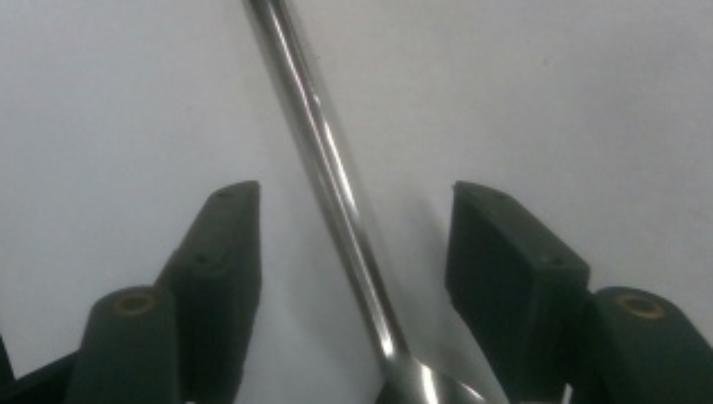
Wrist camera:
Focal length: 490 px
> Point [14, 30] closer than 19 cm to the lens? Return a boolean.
True
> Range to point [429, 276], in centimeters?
About 11.9 cm.
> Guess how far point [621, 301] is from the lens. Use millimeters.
I'd estimate 70 mm.
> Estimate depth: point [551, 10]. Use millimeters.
Somewhere near 133 mm.
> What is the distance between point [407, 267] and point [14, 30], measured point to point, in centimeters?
Roughly 13.0 cm in a straight line.
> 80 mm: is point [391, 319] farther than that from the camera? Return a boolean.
True
